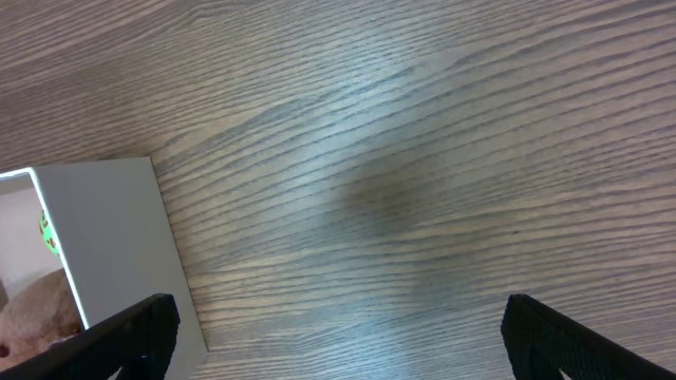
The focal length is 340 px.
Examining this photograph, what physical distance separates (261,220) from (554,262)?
0.773 feet

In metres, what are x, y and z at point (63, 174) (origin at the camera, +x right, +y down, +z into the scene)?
(-0.163, -0.008, 0.204)

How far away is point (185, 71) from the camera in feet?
0.902

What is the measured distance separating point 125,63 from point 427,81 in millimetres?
244

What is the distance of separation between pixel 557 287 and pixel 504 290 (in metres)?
0.040

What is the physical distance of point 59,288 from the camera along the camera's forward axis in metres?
0.232

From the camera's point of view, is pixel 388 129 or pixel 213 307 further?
pixel 213 307

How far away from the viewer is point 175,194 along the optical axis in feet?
0.958

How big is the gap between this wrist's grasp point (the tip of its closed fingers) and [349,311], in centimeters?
20.8

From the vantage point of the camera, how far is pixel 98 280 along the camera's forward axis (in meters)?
0.212

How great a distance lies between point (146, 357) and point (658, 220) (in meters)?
0.334

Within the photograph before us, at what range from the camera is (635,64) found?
239 mm

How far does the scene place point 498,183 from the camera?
10.29 inches

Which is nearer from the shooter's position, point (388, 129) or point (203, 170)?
point (388, 129)

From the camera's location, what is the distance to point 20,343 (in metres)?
0.210

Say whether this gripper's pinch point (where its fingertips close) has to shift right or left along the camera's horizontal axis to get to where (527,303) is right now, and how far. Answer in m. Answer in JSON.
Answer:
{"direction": "right", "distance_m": 0.047}

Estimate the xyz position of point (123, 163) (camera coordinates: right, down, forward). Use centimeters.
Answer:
(-15.9, -1.9, 25.5)

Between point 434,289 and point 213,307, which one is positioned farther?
point 213,307

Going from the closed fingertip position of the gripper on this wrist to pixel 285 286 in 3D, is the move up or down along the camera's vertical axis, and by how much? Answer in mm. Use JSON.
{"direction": "down", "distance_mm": 49}

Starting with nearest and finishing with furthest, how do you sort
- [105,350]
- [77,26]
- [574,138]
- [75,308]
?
[105,350] → [75,308] → [574,138] → [77,26]

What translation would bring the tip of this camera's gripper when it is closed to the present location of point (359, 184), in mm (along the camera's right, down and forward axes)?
(20, -38, 179)

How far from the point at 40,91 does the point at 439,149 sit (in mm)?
339

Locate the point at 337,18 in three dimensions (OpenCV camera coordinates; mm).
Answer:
(2, -128, 256)

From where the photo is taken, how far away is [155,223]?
0.915ft

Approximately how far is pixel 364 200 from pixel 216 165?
126 mm

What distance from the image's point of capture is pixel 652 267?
25.8cm

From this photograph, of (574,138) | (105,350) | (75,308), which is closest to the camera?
(105,350)
